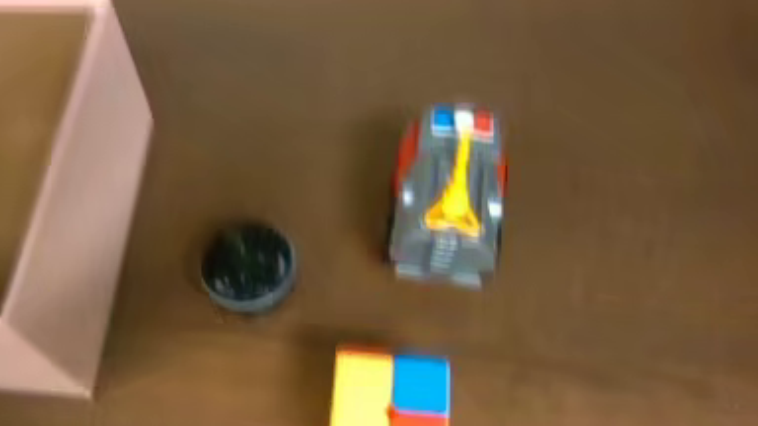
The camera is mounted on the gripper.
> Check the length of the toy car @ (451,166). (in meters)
about 0.09 meters
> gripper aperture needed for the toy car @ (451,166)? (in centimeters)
about 5 centimeters
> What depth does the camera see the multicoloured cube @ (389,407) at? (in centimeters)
about 28 centimeters
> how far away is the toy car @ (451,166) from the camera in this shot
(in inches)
about 12 inches
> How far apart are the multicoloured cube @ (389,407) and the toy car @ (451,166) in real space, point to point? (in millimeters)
about 114 millimeters
